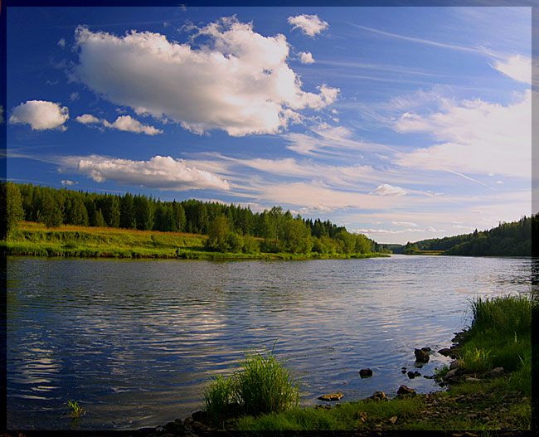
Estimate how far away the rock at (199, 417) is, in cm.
904.7
